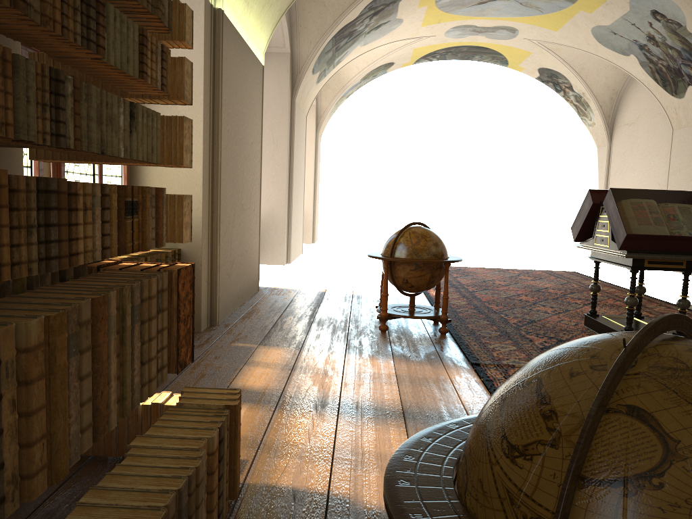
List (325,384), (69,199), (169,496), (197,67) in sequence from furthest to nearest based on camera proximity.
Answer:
1. (197,67)
2. (325,384)
3. (169,496)
4. (69,199)

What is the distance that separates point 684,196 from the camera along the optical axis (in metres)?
7.34

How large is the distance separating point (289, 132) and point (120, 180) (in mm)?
8615

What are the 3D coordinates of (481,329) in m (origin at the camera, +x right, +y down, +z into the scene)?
(1.83, 0.78, 8.11)

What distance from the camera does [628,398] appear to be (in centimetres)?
122

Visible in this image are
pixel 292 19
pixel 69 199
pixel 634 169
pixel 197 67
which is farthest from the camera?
pixel 634 169

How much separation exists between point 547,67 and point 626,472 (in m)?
23.6

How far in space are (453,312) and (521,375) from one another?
7.95m

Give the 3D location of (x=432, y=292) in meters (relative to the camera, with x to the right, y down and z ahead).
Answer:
(1.64, 0.41, 11.32)

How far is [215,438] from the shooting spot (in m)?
2.80

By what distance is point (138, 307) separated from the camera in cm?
273

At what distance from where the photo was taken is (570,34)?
1846 centimetres

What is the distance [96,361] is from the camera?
2.33m

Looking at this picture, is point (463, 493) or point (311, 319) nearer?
point (463, 493)

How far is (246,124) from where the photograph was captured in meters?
9.24

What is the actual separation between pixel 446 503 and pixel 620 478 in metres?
0.42

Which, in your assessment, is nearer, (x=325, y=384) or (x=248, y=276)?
(x=325, y=384)

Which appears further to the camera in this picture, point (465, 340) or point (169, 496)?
point (465, 340)

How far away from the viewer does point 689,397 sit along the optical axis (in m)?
1.19

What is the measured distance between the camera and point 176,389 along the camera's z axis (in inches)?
205

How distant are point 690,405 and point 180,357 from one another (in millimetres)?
2646

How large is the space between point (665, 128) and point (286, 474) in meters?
19.0

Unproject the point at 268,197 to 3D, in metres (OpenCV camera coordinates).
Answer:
(-1.95, -1.86, 15.07)
